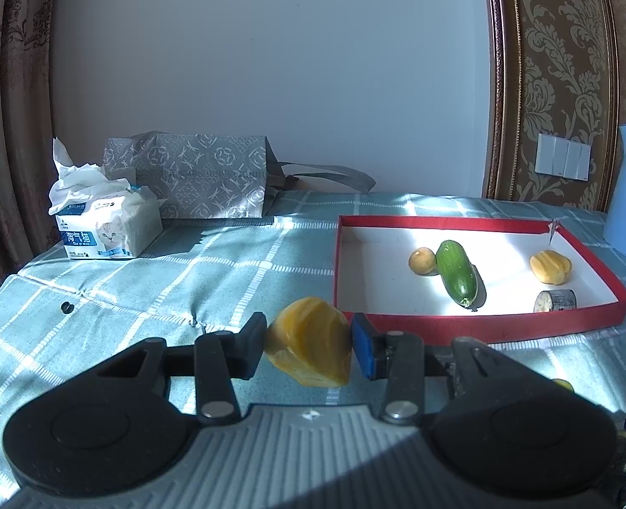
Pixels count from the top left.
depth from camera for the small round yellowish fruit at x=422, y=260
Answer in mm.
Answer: around 298 mm
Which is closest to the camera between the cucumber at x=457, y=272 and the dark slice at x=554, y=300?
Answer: the dark slice
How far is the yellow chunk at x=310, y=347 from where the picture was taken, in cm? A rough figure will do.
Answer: around 13 cm
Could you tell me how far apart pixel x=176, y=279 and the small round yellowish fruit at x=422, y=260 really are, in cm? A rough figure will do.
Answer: around 26 cm
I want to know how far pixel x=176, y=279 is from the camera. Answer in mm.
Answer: around 315 mm
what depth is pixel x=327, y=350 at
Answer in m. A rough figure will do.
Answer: around 0.13 m
